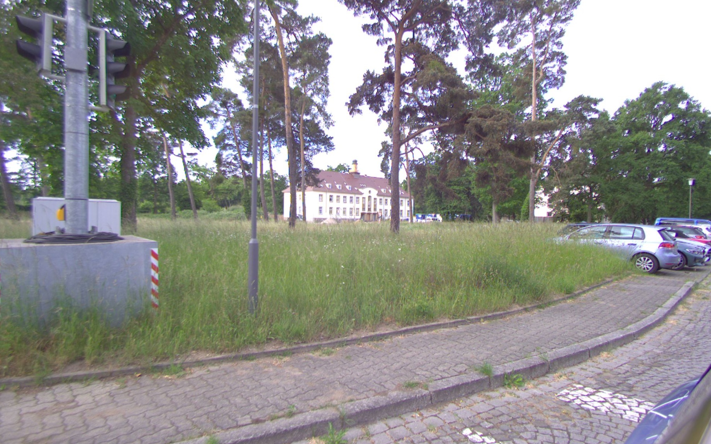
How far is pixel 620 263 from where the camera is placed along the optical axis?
9.89 meters

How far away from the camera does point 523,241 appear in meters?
8.17

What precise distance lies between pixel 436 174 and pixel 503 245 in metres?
11.3

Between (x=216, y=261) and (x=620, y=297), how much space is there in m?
7.44

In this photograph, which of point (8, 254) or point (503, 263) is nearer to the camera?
point (8, 254)

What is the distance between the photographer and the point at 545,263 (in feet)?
25.6

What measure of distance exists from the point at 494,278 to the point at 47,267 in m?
6.09

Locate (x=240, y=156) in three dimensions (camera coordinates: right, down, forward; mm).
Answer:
(-16321, -8941, 54310)

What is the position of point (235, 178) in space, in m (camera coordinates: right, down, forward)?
(-18.46, -6.48, 58.52)

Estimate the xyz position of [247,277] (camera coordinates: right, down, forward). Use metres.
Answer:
(-1.64, 0.81, 5.79)

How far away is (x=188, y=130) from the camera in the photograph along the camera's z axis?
1724cm

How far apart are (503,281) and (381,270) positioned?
2167 mm

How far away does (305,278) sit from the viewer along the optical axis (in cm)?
641

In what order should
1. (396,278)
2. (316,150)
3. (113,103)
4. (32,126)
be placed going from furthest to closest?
(316,150) > (32,126) > (396,278) > (113,103)

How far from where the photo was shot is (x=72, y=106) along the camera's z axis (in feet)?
14.1

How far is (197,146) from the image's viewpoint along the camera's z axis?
18549mm

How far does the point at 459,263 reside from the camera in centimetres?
654

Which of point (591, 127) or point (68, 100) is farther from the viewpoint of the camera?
point (591, 127)

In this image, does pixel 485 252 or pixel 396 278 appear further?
pixel 485 252

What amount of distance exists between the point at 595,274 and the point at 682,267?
6.93 m

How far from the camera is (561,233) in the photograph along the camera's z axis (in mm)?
9742

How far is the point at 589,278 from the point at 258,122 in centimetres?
760

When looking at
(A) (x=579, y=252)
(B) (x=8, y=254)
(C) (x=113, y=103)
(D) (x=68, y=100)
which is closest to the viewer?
(B) (x=8, y=254)
